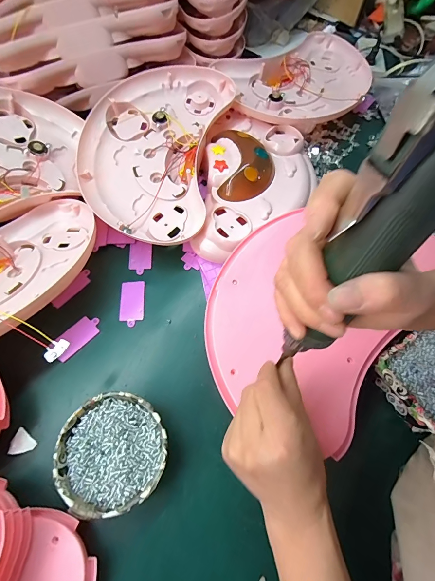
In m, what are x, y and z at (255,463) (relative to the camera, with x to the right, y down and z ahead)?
(0.027, 0.123, 0.219)

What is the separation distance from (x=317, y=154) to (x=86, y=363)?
0.534 meters

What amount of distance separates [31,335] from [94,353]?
10.5 centimetres

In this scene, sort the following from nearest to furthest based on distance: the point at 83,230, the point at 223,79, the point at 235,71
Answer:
the point at 83,230
the point at 223,79
the point at 235,71

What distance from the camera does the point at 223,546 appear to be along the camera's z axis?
12.94 inches

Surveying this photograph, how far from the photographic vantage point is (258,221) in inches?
18.26

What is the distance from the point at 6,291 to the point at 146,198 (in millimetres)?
240

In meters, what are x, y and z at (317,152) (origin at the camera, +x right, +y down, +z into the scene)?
(0.187, -0.259, 0.579)

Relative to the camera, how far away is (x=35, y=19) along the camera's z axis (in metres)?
0.487

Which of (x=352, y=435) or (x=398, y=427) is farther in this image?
(x=398, y=427)

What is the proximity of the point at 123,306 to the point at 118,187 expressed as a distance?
0.663ft

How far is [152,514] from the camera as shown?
0.334 metres

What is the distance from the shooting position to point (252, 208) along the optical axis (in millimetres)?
470

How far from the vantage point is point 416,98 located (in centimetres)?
11.3

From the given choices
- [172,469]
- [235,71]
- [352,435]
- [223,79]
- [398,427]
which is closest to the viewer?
[352,435]

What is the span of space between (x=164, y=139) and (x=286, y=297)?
44.1 cm

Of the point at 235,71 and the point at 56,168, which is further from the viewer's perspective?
the point at 235,71

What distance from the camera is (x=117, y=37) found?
528 millimetres

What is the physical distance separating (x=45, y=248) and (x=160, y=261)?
168 millimetres

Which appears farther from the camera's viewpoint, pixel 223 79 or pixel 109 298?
pixel 223 79

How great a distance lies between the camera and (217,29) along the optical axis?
1.902 feet

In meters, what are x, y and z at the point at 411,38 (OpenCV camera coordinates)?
(0.472, -0.611, 0.749)

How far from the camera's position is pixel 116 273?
0.464m
